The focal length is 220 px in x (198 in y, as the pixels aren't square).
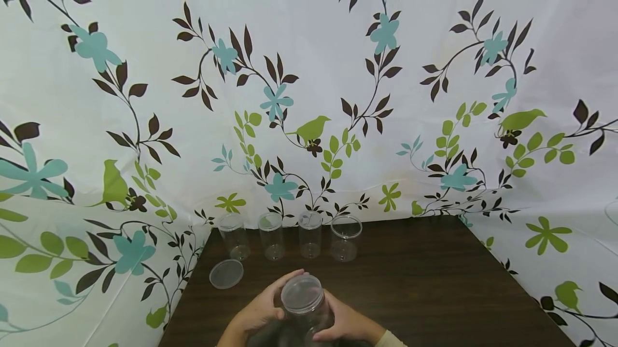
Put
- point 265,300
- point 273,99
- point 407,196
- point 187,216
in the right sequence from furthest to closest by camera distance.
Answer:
point 407,196 → point 187,216 → point 273,99 → point 265,300

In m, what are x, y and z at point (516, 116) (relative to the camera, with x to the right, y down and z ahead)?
(0.549, -0.170, 0.592)

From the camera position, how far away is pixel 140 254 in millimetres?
488

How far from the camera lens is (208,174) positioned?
2.004 ft

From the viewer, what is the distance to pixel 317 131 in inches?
22.04

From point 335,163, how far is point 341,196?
159 mm

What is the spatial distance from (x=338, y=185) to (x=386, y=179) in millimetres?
169

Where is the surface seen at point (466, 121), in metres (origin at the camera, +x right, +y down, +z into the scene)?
(0.408, -0.151, 0.584)

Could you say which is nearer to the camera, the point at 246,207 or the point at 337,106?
the point at 337,106

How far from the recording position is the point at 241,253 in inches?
30.30

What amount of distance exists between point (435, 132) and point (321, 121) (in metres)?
0.323

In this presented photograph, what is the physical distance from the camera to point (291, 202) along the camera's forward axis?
0.741 meters

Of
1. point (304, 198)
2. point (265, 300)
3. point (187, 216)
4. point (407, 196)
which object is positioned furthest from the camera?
point (407, 196)

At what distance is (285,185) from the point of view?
689mm

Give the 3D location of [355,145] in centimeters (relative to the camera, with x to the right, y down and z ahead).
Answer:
(12.2, -8.7, 61.4)

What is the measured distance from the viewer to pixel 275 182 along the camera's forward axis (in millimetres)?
674

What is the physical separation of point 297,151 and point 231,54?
0.280 m

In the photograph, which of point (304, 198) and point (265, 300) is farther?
point (304, 198)

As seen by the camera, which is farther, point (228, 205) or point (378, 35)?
point (228, 205)

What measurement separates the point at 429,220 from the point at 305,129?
2.331ft

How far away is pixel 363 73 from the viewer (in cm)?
49.8

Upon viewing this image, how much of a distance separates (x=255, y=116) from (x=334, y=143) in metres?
0.211

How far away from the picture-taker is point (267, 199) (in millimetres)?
786
